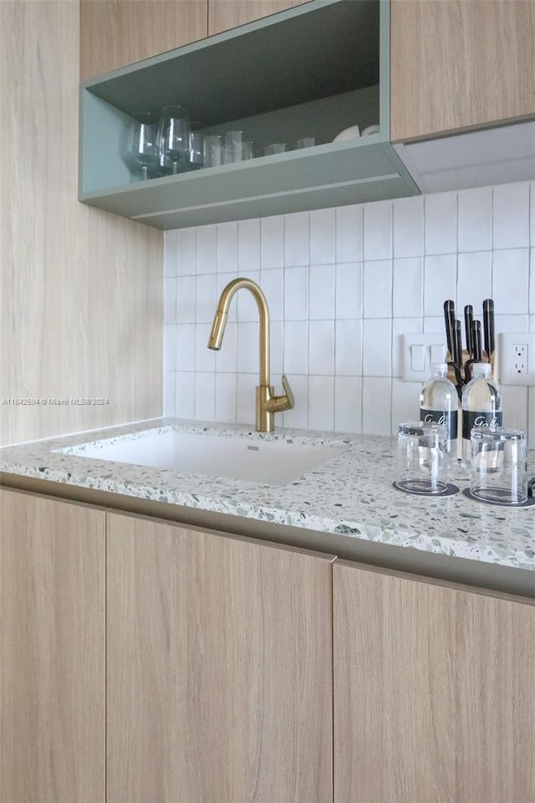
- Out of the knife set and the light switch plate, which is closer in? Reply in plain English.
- Looking at the knife set and the light switch plate, what sits nearer the lens is the knife set.
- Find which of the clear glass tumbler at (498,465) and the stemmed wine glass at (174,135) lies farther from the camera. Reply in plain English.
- In terms of distance to the camera, between the clear glass tumbler at (498,465) and the stemmed wine glass at (174,135) the larger belongs to the stemmed wine glass.
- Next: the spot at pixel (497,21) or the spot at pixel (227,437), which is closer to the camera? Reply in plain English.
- Between the spot at pixel (497,21) and the spot at pixel (227,437), the one closer to the camera is the spot at pixel (497,21).
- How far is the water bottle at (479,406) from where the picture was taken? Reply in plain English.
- The camera sees the water bottle at (479,406) at a depth of 1.16 metres.
